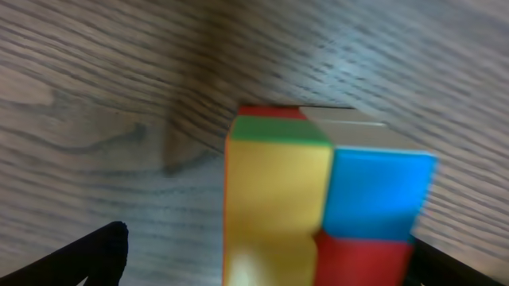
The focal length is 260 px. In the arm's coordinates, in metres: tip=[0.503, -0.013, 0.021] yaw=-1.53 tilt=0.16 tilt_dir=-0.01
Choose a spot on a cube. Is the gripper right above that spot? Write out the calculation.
Cube: at (319, 198)
Where the gripper would land: (252, 199)
Error right in the image ~ 0.016 m
Error up in the image ~ 0.029 m
Image right, in the arm's axes = (cos(yaw), sin(yaw)) = (cos(-1.53), sin(-1.53)) = (0.041, -0.999)
Image up, in the arm's axes = (-sin(yaw), cos(yaw)) = (0.999, 0.041)
Move = error right * image right + error up * image up = 0.016 * (0.041, -0.999) + 0.029 * (0.999, 0.041) = (0.030, -0.015) m
Goal = tip + move = (0.503, -0.013) + (0.030, -0.015) = (0.533, -0.028) m
Distance to move = sqrt(0.030**2 + (-0.015)**2) = 0.034 m
Lined up (within 0.02 m)? 0.034 >= 0.02, so no
